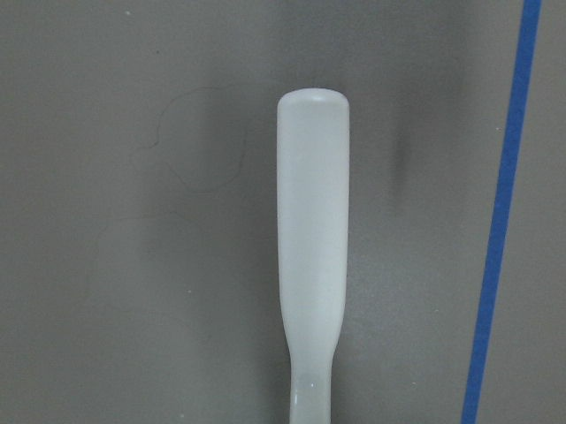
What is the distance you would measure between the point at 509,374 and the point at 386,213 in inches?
5.61

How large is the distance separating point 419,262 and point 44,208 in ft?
0.878

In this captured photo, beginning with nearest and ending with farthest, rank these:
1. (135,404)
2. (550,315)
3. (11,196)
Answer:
(550,315) → (11,196) → (135,404)

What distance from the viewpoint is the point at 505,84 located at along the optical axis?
0.814 ft

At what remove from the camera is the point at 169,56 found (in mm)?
268

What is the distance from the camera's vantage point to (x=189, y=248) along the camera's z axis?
0.951 feet

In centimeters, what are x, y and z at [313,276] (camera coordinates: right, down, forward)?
(1.7, 3.8, 23.5)

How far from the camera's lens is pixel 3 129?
28.9cm

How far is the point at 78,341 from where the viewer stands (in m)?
0.313

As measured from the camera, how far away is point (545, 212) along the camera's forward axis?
259 mm

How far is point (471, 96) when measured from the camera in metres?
0.252

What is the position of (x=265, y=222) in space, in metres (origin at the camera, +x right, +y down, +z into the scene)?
(-0.013, 0.008, 0.280)

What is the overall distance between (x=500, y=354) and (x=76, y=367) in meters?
0.312

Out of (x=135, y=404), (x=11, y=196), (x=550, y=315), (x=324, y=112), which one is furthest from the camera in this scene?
(x=135, y=404)

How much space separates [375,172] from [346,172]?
0.150ft

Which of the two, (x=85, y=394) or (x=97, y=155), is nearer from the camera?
(x=97, y=155)

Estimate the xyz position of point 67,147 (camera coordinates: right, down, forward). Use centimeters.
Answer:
(-15.2, -4.4, 28.6)

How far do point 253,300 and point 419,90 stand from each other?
17.9cm

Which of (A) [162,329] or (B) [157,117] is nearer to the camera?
(B) [157,117]

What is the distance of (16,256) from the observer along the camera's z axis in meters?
0.306

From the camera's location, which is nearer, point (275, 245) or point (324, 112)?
point (324, 112)

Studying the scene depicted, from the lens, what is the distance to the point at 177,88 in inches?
10.66

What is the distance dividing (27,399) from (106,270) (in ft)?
0.446
